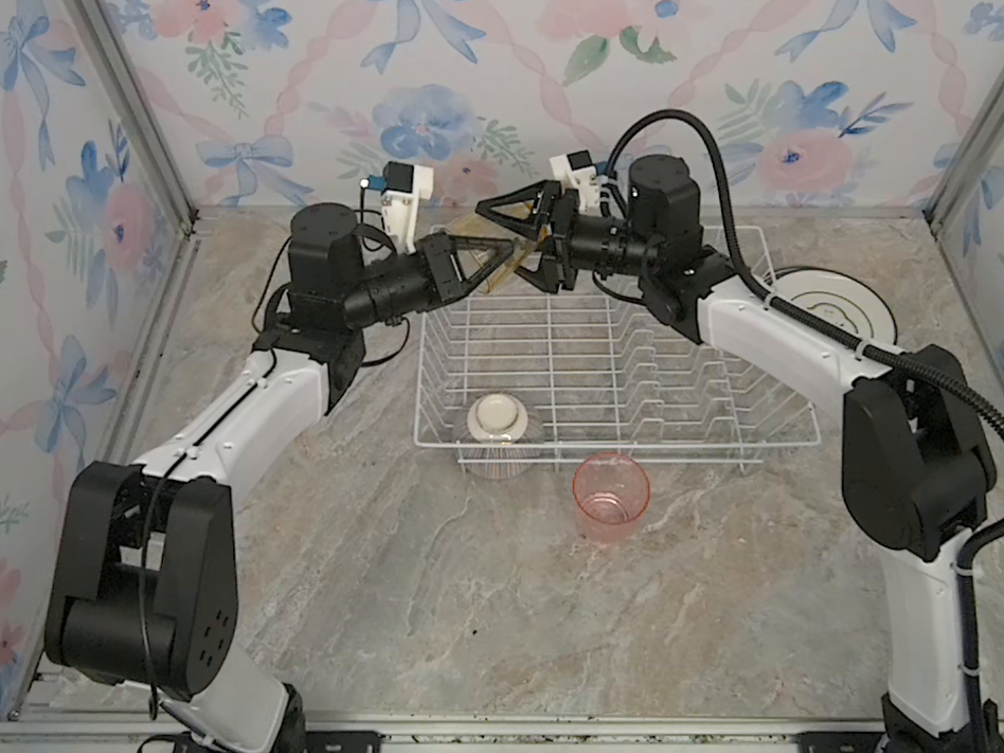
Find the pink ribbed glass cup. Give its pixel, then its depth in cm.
(616, 494), 92.9 cm
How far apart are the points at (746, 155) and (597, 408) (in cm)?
46.1
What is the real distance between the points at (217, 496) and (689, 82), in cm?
85.9
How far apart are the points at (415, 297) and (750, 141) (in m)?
0.654
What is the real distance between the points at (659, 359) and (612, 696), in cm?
42.3
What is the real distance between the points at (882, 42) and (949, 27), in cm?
8.1
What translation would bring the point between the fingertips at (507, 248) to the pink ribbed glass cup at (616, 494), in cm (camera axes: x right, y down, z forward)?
12.7, 28.2, 12.0
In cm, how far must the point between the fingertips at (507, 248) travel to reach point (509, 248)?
1.1
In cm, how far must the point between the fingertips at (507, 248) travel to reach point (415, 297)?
11.8
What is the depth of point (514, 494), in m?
0.938
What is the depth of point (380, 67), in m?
1.073
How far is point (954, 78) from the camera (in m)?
1.079
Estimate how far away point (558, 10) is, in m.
1.011
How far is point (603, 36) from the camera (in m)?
1.046
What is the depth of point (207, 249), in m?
1.202
